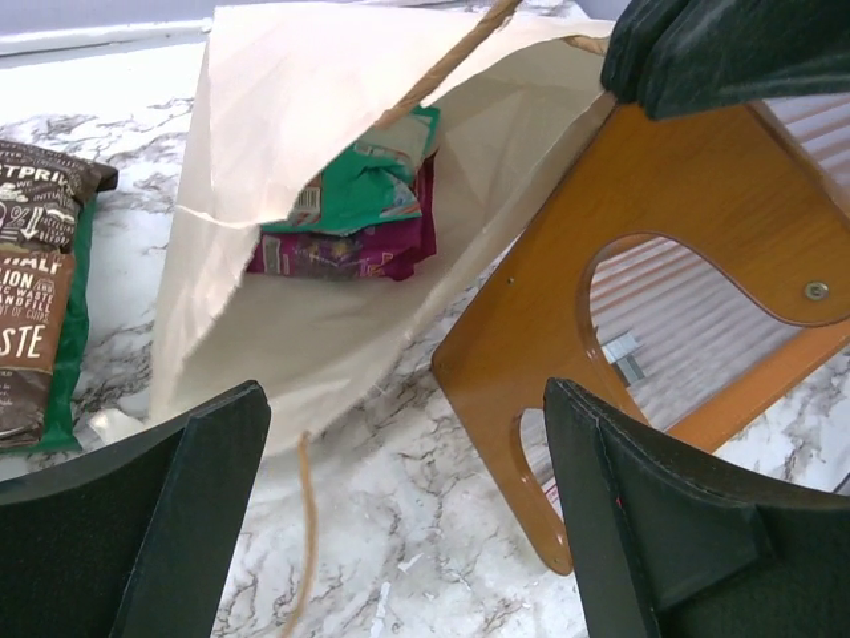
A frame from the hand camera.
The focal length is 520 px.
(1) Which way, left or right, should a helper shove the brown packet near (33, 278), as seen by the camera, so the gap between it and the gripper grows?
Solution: left
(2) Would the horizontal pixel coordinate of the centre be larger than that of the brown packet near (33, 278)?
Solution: yes
